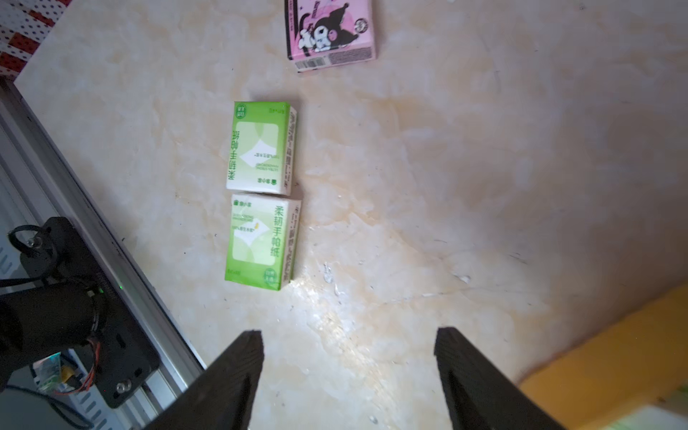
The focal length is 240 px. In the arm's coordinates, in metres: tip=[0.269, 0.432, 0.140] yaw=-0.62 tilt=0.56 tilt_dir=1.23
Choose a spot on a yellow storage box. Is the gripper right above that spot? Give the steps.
Yellow storage box: pixel (614, 354)
Where the gripper would land: (369, 283)
Error right in the image ≈ 0.170 m
Error up in the image ≈ -0.033 m
Image right, in the arm's axes = (cos(yaw), sin(yaw)) = (cos(-0.62), sin(-0.62)) = (0.814, -0.581)
Image up, in the arm's axes = (-sin(yaw), cos(yaw)) = (0.581, 0.814)
Move = error right × image right + error up × image up = 0.170 × (0.814, -0.581) + (-0.033) × (0.581, 0.814) = (0.119, -0.126) m
New position = tip + move = (0.269, 0.432) + (0.119, -0.126) = (0.388, 0.306) m
Distance to move = √(0.119² + (-0.126)²) = 0.173 m
Lined up (within 0.02 m)? 0.173 ≥ 0.02, so no
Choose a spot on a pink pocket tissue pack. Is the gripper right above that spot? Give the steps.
Pink pocket tissue pack: pixel (329, 34)
Where the gripper would land: (369, 283)
Error right in the image ≈ -0.031 m
Error up in the image ≈ 0.197 m
Image right, in the arm's axes = (cos(yaw), sin(yaw)) = (cos(-0.62), sin(-0.62)) = (0.814, -0.581)
Image up, in the arm's axes = (-sin(yaw), cos(yaw)) = (0.581, 0.814)
Move = error right × image right + error up × image up = -0.031 × (0.814, -0.581) + 0.197 × (0.581, 0.814) = (0.089, 0.178) m
New position = tip + move = (0.269, 0.432) + (0.089, 0.178) = (0.358, 0.610) m
Distance to move = √(0.089² + 0.178²) = 0.199 m
Lined up (within 0.02 m)? 0.199 ≥ 0.02, so no
